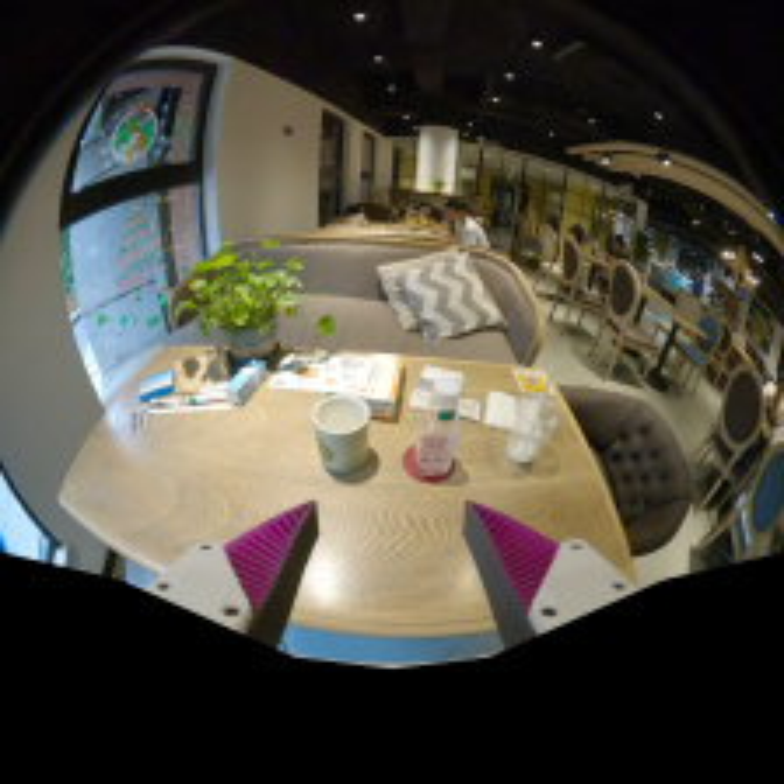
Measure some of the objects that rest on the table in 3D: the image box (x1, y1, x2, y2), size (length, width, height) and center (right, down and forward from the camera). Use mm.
1. white ceramic mug: [312, 392, 371, 472], [92, 85, 97], [-77, 70, 482] mm

